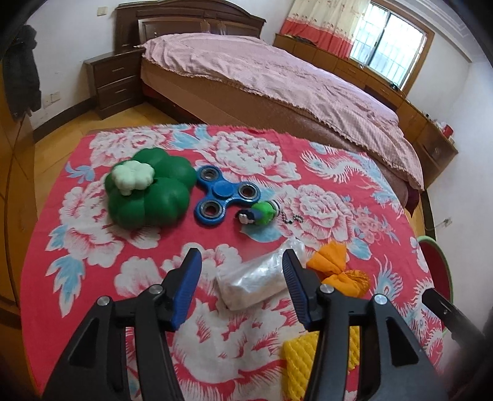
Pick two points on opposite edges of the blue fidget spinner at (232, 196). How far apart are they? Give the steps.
Actual size ≈ 5.4 cm
Edge pixels: (206, 195), (259, 198)
Size in the image = √((259 − 206)² + (198 − 195)²) = 53 px
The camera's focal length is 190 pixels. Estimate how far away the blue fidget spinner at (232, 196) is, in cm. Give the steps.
Depth = focal length × actual size ÷ size in the image = 190 × 5.4 ÷ 53 = 19.4 cm
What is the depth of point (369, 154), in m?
0.596
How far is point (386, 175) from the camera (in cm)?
57.6
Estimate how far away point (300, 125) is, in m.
0.680
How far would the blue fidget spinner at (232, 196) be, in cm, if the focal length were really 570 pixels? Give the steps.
Depth = focal length × actual size ÷ size in the image = 570 × 5.4 ÷ 53 = 58.1 cm
